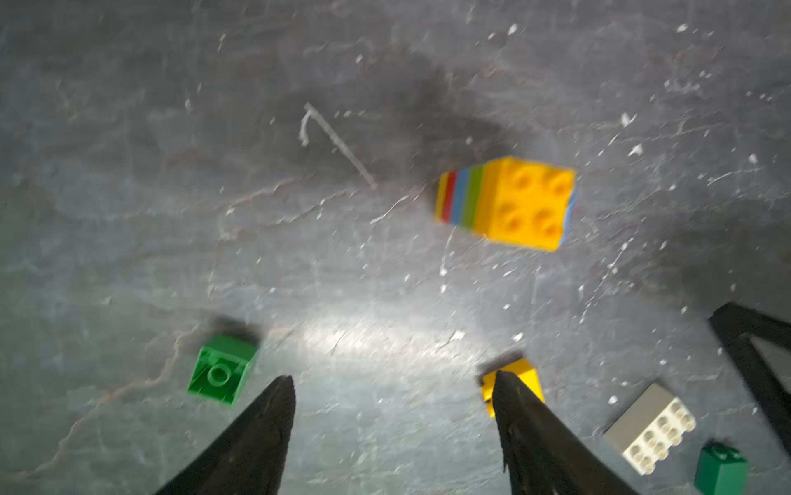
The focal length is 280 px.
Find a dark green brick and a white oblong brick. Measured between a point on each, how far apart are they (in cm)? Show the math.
Dark green brick: at (720, 469), depth ≈ 25.1 cm
White oblong brick: at (649, 428), depth ≈ 23.1 cm
Offset across the image ≈ 9.6 cm
Depth offset = 25.1 - 23.1 = 2.0 cm
Total distance = √(offset across the image² + depth offset²) = √(9.6² + 2.0²) = 9.8 cm
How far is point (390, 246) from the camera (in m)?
0.206
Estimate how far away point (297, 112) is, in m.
0.188
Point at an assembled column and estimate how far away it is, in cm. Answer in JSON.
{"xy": [504, 201], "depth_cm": 11.2}
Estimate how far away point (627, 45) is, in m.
0.208
